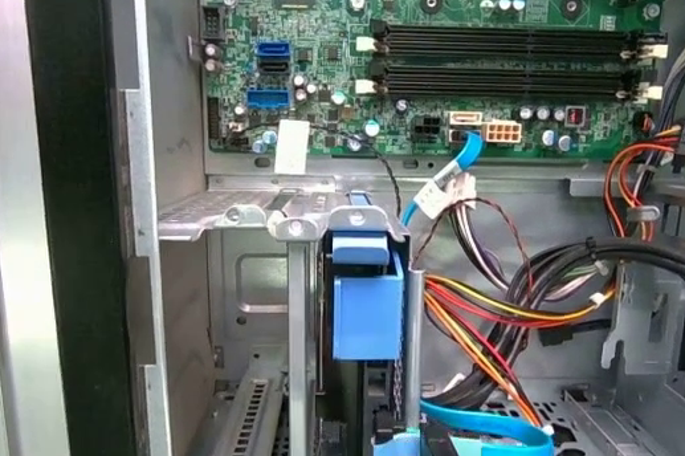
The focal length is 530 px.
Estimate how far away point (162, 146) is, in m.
0.220
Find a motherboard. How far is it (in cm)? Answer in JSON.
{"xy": [403, 36], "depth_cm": 27.1}
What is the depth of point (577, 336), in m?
0.327
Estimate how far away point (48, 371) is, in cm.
32.7
